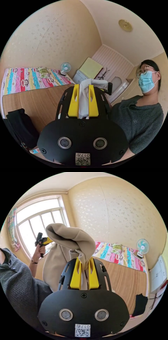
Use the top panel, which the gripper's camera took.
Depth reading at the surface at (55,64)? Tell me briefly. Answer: Close to 1.46 metres.
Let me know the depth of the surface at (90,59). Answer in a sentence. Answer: It's roughly 2.65 metres from the lens.
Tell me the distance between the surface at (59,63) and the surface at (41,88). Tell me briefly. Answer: About 1.22 metres, straight-line.
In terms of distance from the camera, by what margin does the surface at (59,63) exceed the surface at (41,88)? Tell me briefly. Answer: By about 0.83 metres.
